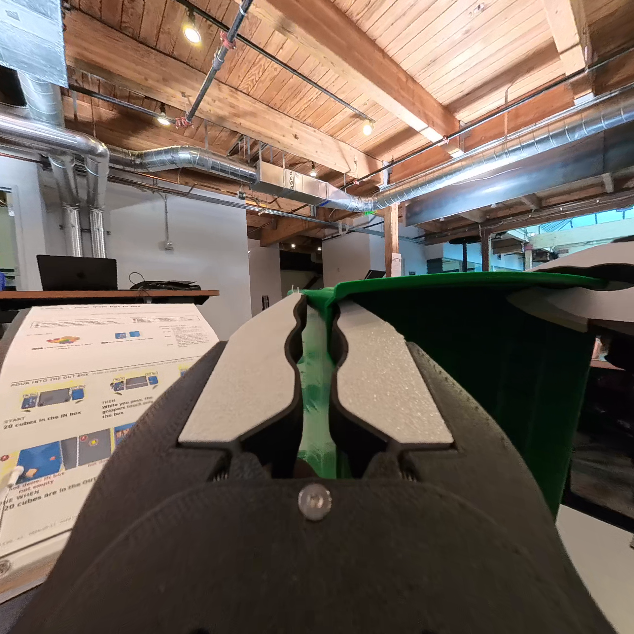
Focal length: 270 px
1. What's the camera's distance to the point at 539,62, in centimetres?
274.0 cm
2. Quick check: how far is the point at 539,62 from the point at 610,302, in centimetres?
424.1 cm
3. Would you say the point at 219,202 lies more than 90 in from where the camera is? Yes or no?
Yes
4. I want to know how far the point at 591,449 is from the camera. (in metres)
1.828 m
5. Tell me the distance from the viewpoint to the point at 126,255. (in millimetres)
3841 mm
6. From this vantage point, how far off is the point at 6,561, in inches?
9.3 in
